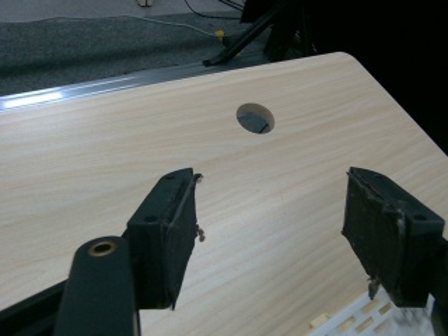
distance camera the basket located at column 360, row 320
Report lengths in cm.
It's 25.5cm away.
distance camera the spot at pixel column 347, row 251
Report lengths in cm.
It's 30.3cm away.
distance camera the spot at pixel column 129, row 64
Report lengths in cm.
It's 128.8cm away.
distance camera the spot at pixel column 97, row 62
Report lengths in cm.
It's 125.5cm away.
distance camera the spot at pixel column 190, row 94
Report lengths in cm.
It's 37.4cm away.
